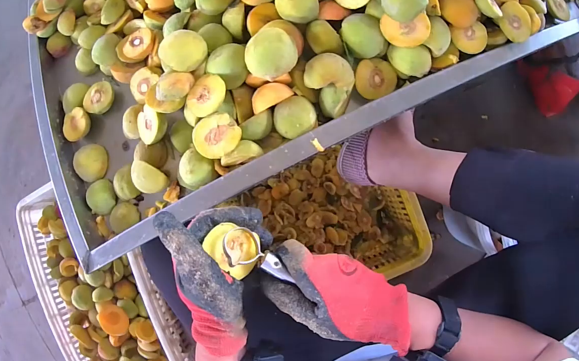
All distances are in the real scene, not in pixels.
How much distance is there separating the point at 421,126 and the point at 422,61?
502 mm

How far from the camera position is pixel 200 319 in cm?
25.5

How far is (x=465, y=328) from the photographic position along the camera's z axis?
250 mm

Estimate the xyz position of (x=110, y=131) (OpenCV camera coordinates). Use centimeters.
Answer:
(-29.1, -8.5, 44.3)

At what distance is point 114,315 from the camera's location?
537 millimetres

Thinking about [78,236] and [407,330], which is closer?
[407,330]

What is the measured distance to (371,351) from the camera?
0.328 meters

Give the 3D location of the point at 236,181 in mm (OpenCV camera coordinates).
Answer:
(-61, 1, 357)

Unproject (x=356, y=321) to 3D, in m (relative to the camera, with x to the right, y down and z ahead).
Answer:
(0.059, 0.121, 0.245)

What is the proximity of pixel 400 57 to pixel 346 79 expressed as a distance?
83 millimetres

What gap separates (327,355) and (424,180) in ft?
0.994

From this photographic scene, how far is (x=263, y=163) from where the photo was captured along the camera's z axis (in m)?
0.357

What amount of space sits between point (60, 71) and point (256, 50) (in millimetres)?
440

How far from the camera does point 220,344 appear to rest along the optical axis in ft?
0.827

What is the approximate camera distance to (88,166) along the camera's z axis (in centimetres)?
40.4

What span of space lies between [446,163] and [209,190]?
301mm

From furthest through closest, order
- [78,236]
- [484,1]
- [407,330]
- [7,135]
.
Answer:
[7,135]
[78,236]
[484,1]
[407,330]

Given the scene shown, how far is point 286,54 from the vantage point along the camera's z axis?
319 millimetres

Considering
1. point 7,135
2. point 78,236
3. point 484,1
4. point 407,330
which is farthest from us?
point 7,135

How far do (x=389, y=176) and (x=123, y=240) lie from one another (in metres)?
0.380

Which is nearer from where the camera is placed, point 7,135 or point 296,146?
point 296,146

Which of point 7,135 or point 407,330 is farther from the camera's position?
point 7,135

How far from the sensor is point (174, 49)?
12.59 inches
